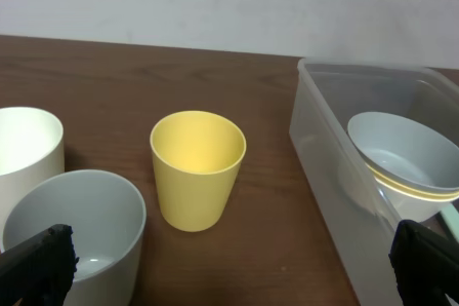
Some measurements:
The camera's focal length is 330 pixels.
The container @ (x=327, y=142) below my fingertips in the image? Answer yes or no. no
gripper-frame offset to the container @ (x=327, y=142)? 89 mm right / 74 mm down / 187 mm forward
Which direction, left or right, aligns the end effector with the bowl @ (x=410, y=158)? right
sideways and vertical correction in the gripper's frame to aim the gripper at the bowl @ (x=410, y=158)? 203 mm right / 125 mm down
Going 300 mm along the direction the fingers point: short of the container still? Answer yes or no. no
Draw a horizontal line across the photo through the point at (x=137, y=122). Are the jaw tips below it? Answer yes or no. yes
